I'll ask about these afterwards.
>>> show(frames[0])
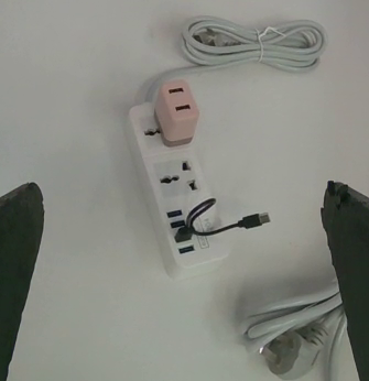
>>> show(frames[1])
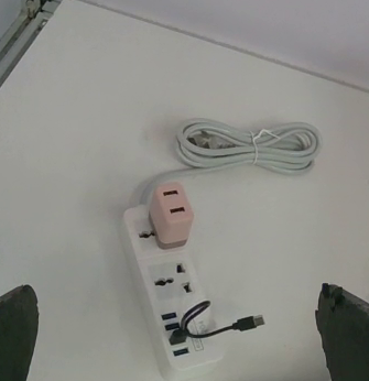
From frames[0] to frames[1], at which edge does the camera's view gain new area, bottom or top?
top
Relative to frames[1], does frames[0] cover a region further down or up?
down
